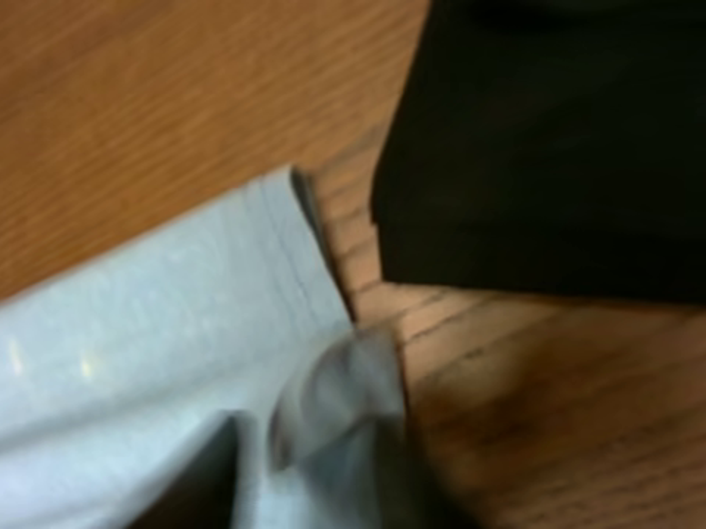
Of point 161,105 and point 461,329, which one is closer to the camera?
point 461,329

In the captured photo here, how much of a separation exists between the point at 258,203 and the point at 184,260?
0.030 metres

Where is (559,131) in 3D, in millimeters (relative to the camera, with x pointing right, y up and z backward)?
(47, 30, -113)

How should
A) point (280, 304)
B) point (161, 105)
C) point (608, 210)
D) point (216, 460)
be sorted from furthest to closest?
point (161, 105)
point (280, 304)
point (608, 210)
point (216, 460)

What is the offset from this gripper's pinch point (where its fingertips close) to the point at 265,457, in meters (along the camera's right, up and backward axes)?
(-0.015, -0.020, -0.038)

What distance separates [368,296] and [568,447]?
0.200 feet

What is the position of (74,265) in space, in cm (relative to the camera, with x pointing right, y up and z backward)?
(-10.1, 0.0, -16.4)

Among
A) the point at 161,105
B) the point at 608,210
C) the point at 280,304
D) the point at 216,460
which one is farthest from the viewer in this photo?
the point at 161,105

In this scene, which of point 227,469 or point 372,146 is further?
point 372,146

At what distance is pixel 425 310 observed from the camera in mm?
131

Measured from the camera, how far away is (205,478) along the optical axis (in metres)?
0.066

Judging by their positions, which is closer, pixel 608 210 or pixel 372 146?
pixel 608 210

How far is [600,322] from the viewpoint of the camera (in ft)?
0.395

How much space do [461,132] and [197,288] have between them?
0.087 meters

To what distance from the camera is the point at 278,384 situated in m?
0.135

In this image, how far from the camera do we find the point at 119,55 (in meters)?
0.168

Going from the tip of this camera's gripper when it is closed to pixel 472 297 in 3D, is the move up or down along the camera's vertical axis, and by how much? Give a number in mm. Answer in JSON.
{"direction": "up", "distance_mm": 26}

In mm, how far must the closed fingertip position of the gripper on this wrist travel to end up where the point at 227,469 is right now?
18

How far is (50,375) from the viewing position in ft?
0.510

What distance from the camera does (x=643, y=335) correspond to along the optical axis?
11.8cm

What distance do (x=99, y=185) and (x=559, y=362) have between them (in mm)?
157

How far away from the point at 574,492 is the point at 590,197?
69 millimetres

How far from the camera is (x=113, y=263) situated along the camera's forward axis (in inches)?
6.06

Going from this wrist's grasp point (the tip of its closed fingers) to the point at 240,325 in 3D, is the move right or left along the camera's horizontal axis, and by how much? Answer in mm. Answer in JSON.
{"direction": "left", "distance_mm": 24}

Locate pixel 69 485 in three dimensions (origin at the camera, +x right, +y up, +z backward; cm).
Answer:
(-9.4, -7.4, -14.9)

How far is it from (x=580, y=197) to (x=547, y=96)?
25mm

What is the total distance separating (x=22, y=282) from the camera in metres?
0.169
